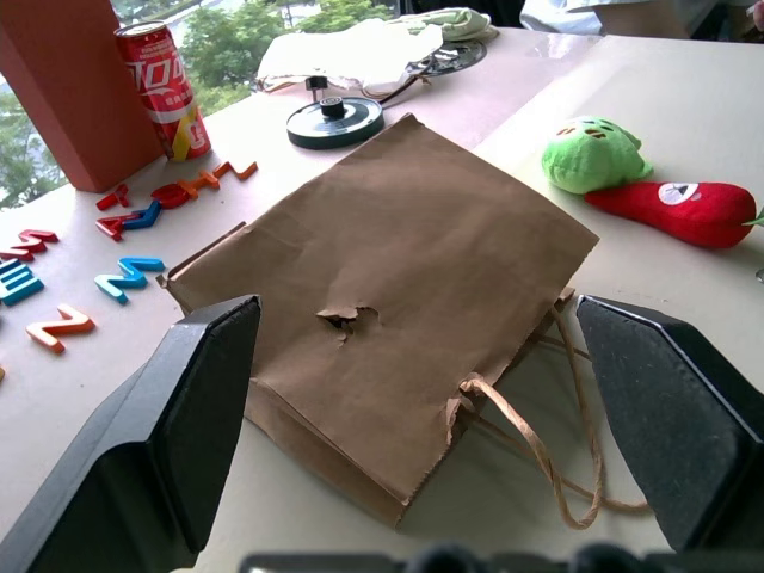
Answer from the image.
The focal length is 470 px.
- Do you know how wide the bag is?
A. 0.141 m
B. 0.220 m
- A
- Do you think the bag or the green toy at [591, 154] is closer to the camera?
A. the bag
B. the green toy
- A
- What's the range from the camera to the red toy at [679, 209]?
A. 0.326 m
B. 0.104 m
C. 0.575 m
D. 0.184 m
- A
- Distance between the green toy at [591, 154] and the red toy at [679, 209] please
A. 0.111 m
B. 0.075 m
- B
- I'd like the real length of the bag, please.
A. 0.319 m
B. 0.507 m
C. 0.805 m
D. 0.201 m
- D
